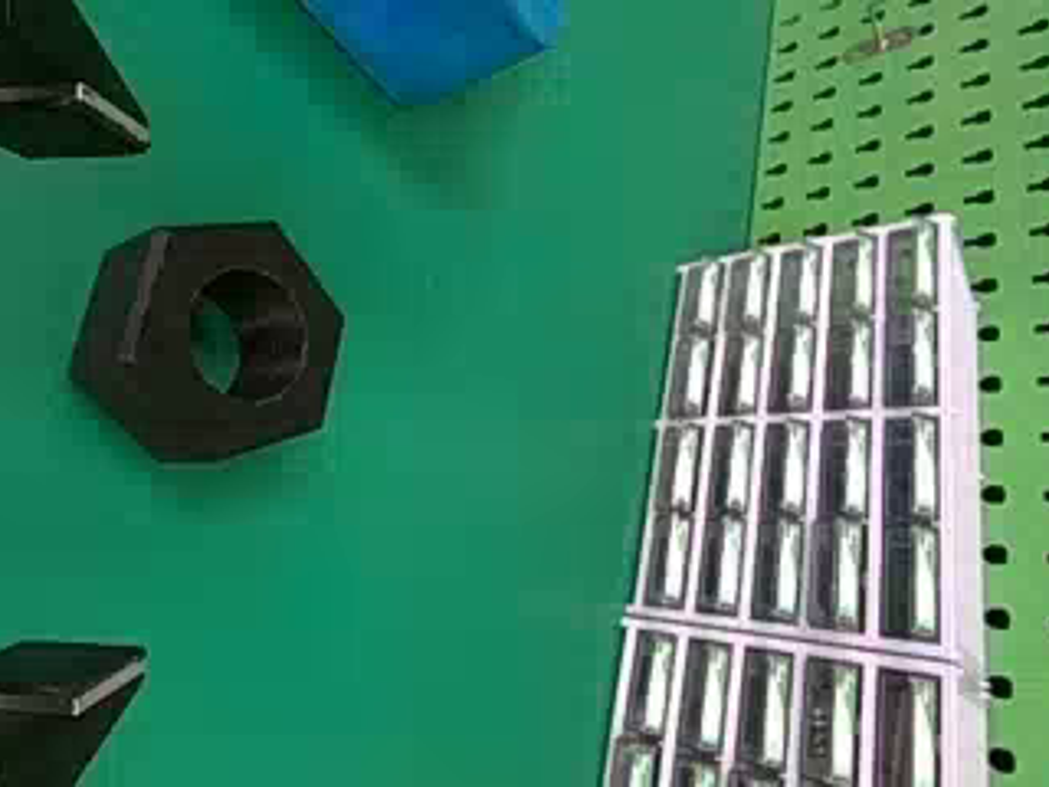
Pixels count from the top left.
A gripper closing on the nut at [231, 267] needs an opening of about 9.7 centimetres.
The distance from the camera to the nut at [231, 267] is 26.4 centimetres.
